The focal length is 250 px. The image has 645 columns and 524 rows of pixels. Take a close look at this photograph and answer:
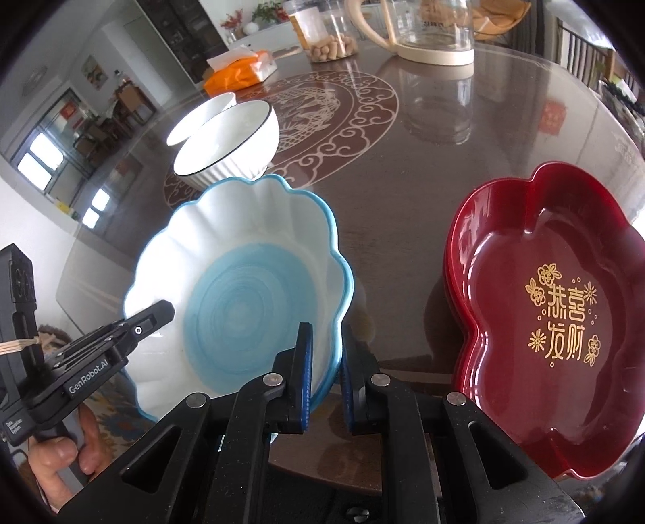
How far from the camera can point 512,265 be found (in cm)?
11.6

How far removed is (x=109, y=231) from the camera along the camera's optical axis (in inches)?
13.68

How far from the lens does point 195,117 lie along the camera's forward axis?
288mm

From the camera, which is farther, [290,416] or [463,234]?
[463,234]

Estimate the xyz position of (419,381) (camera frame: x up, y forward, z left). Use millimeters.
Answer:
(-66, 124, -58)

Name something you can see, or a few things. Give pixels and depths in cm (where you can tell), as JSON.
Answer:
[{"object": "red flower-shaped tray", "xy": [556, 322]}, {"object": "scalloped blue-rimmed white plate", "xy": [241, 290], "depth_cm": 17.0}, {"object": "glossy dark-brown tabletop", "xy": [423, 169], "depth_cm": 18.5}]

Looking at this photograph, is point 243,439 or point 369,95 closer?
point 243,439

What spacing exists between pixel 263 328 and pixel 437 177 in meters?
0.18

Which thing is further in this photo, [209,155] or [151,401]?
[209,155]

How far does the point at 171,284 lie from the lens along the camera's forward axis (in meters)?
0.18

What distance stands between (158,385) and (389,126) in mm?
302

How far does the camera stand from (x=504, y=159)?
16.5cm

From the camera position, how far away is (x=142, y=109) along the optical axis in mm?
2809

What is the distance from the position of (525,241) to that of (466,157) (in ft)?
0.33

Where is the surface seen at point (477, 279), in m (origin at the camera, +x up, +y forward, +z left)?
(-0.007, 0.122, -0.091)

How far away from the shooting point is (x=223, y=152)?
24.0cm

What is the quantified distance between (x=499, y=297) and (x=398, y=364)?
0.07 meters

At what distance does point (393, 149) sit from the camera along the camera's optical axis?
204mm
